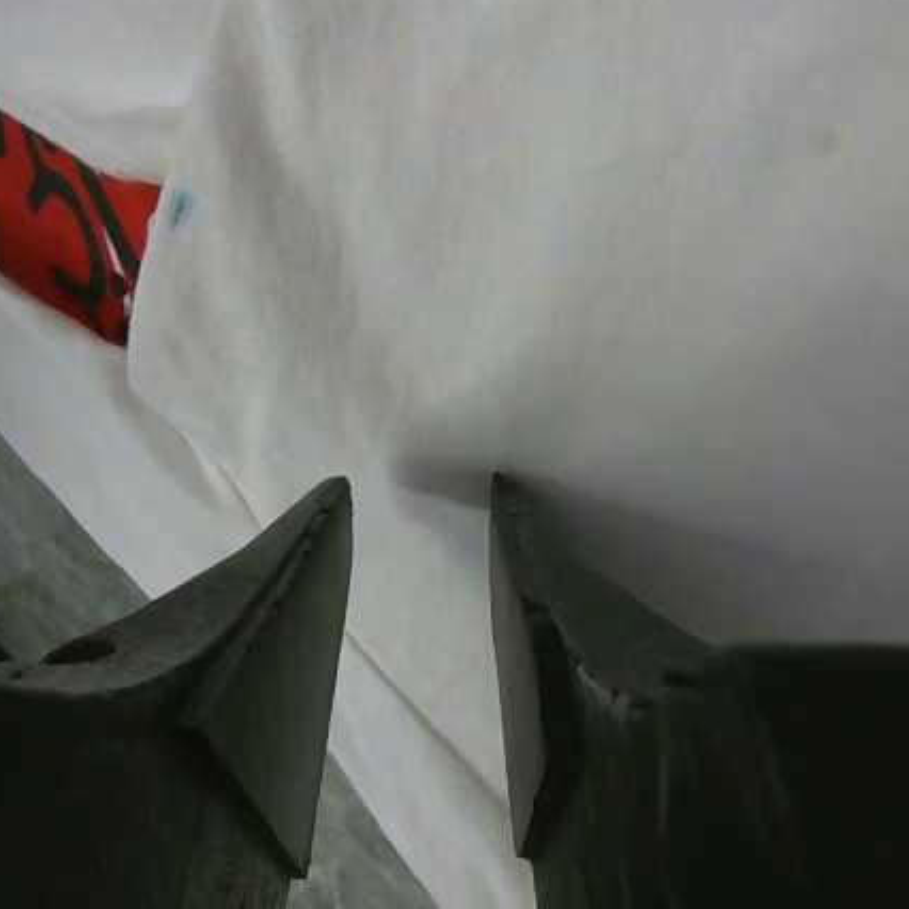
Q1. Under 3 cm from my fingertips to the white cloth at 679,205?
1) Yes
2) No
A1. 2

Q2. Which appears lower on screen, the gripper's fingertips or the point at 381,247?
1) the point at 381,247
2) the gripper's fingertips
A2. 2

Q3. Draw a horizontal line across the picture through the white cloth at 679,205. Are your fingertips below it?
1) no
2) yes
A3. 2

